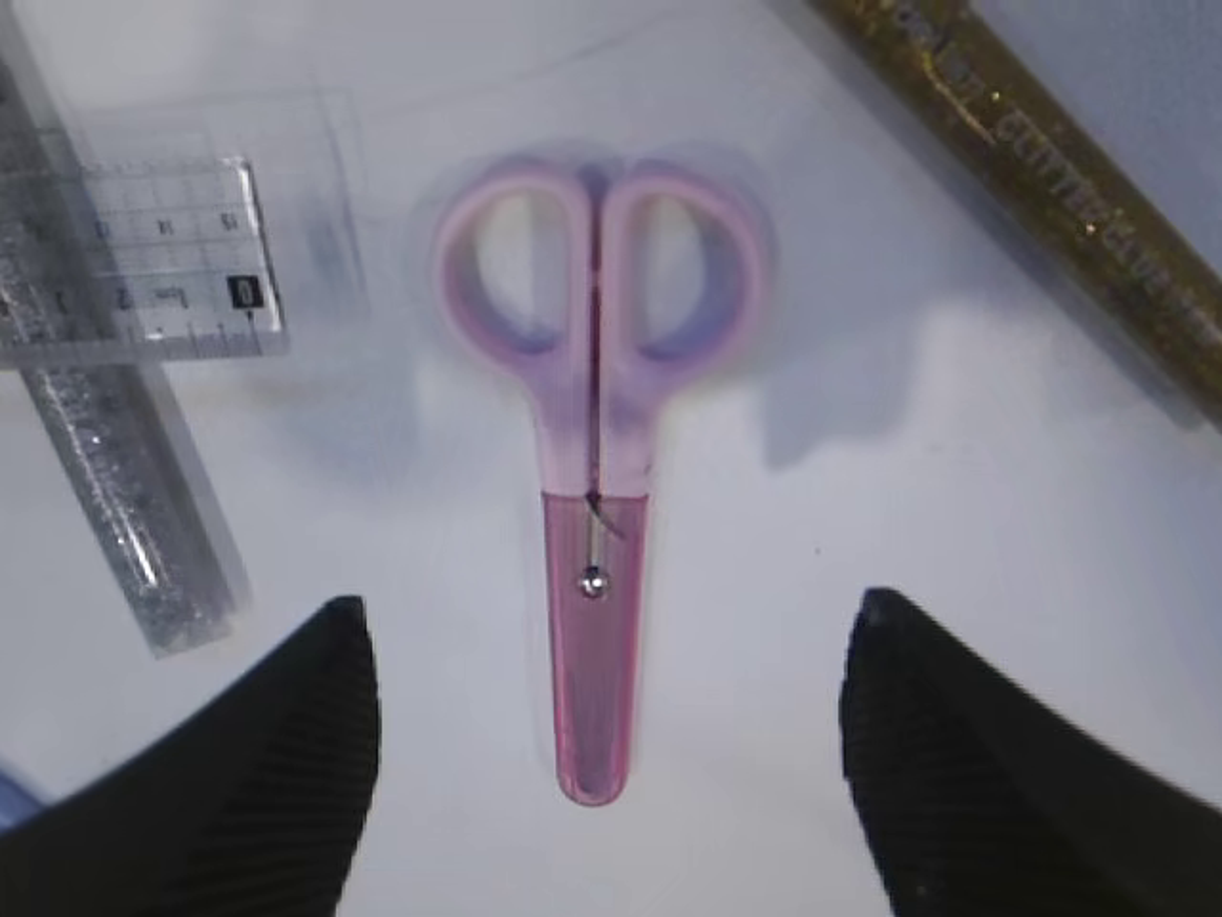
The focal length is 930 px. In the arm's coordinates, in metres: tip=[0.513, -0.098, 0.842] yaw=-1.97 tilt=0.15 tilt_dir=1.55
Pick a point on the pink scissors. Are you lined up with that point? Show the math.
Pink scissors: pixel (596, 480)
Going straight down, the gripper lands at: (634, 458)
Error right in the image ≈ -0.006 m
Error up in the image ≈ -0.005 m
Image right, in the arm's axes = (cos(yaw), sin(yaw)) = (cos(-1.97), sin(-1.97)) = (-0.389, -0.921)
Image up, in the arm's axes = (-sin(yaw), cos(yaw)) = (0.921, -0.389)
Move = error right × image right + error up × image up = -0.006 × (-0.389, -0.921) + (-0.005) × (0.921, -0.389) = (-0.002, 0.007) m
Goal = tip + move = (0.513, -0.098) + (-0.002, 0.007) = (0.511, -0.091) m
Length of the move = √((-0.002)² + 0.007²) = 0.007 m
Lined up (within 0.02 m)? 0.007 < 0.02, so yes
